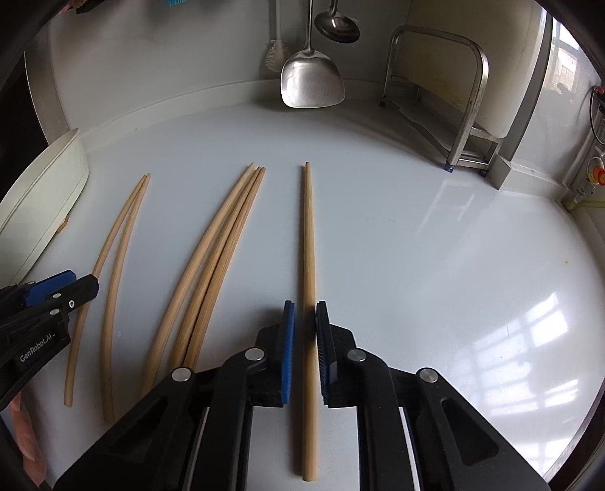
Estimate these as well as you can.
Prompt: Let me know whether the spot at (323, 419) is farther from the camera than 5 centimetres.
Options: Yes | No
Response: Yes

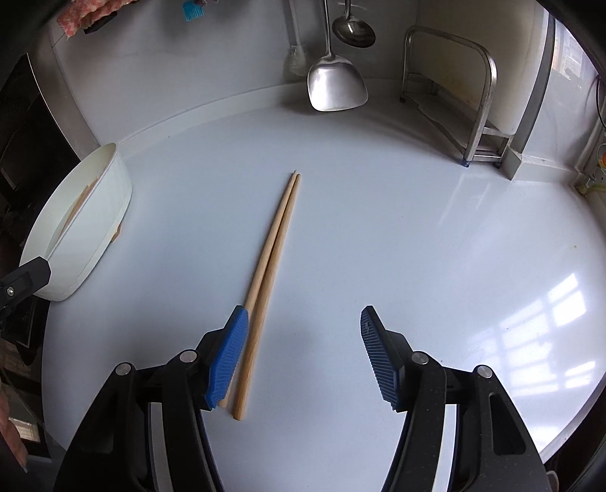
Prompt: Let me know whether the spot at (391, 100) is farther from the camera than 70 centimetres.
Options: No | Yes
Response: No

